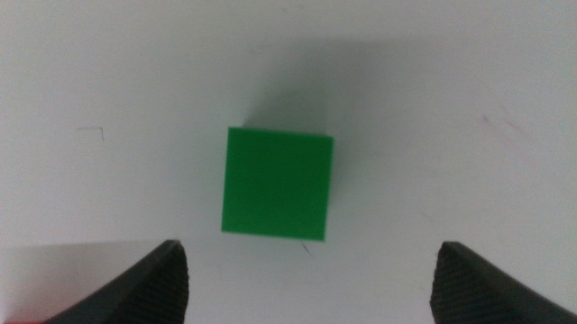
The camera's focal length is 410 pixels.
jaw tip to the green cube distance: 7.2 centimetres
